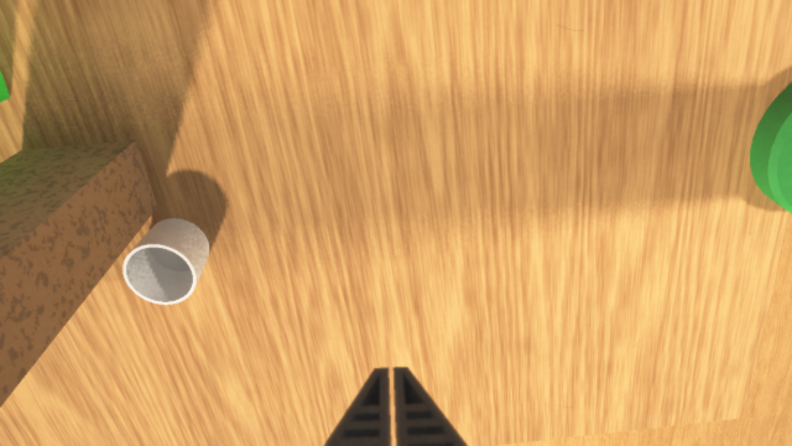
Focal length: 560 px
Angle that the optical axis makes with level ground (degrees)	62°
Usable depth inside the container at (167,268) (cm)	3.0 centimeters
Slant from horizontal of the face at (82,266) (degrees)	90°
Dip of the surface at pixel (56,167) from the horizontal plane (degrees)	90°
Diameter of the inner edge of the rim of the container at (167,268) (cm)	3.6 centimeters
